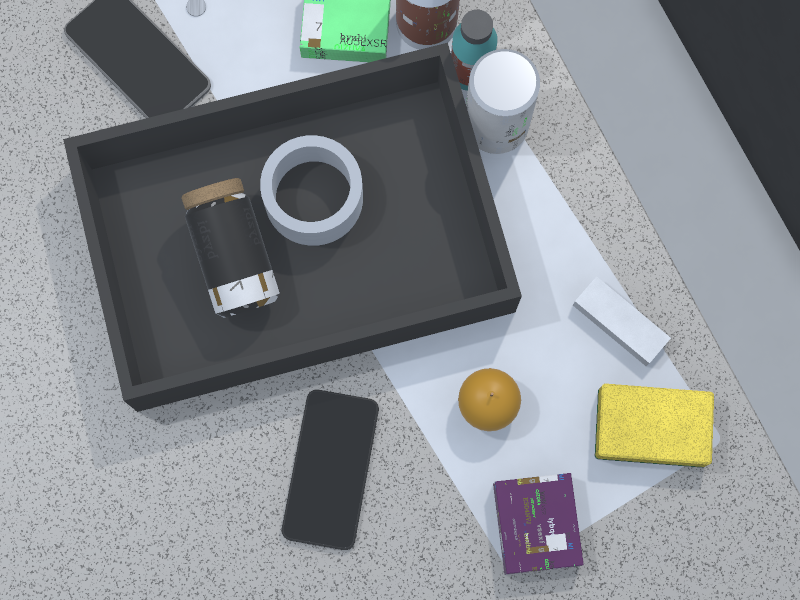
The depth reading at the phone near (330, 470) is 1.40 metres.
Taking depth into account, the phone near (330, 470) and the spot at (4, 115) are 0.49 metres apart.
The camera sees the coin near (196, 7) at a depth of 1.51 metres.
